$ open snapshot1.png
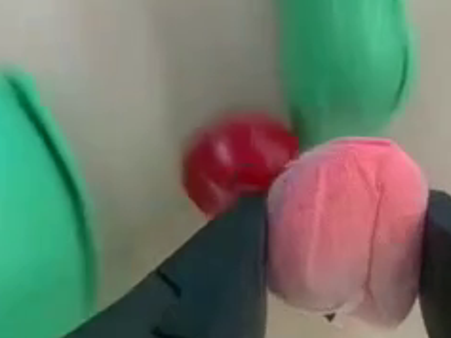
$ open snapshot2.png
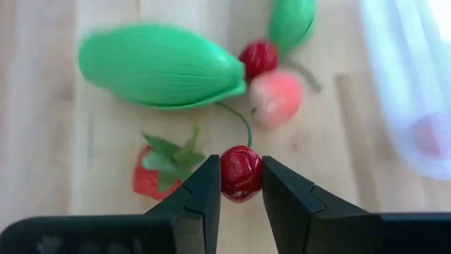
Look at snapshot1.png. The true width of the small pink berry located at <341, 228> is 2.4 cm.
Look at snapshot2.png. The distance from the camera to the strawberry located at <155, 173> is 12.1 cm.
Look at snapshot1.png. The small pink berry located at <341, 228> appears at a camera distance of 9.4 cm.
